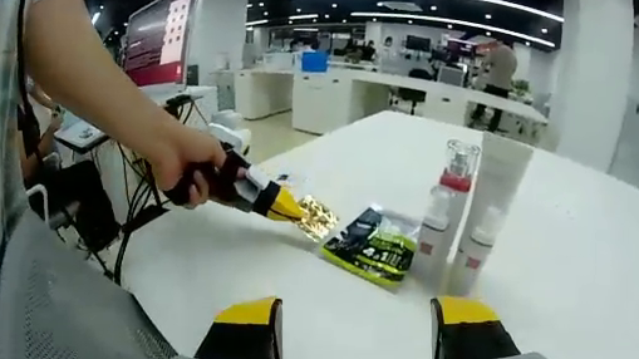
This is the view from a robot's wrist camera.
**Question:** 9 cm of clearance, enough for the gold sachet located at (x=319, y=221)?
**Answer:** yes

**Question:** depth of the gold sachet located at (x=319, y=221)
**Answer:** Close to 363 mm.

